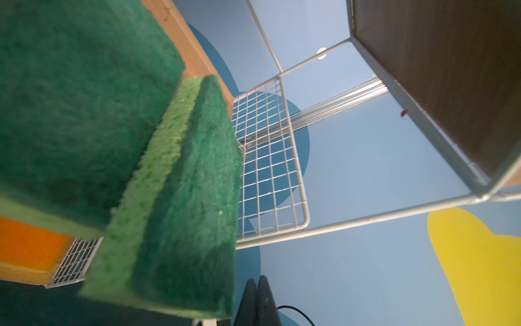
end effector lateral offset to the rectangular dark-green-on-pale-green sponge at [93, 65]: 61 mm to the left.
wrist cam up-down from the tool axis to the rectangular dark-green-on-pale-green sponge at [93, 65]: 91 mm up.
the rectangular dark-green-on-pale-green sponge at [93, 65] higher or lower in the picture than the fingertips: Higher.
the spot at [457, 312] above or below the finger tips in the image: Below.
